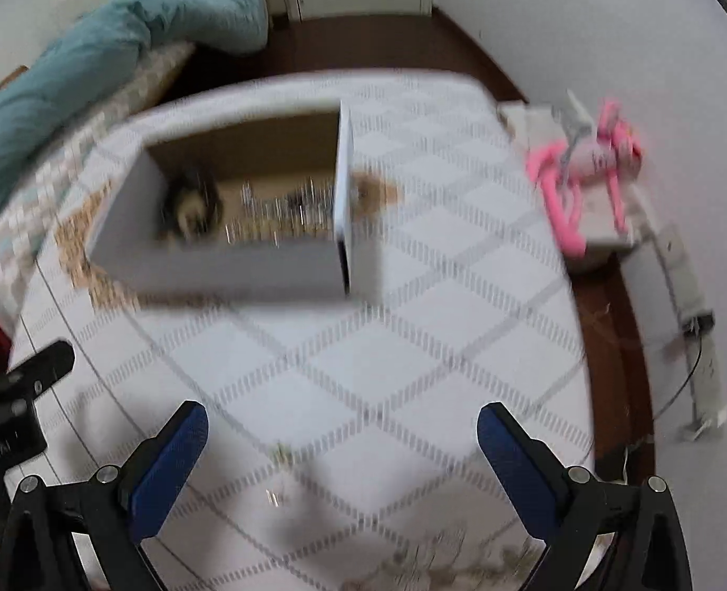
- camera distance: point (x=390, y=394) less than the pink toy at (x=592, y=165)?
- yep
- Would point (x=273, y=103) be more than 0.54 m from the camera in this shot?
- nope
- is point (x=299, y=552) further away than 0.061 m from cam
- yep
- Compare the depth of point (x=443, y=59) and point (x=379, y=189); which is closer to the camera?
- point (x=379, y=189)
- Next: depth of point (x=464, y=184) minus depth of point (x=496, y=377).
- 0.067 m
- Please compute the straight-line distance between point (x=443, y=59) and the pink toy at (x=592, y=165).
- 1.051 m
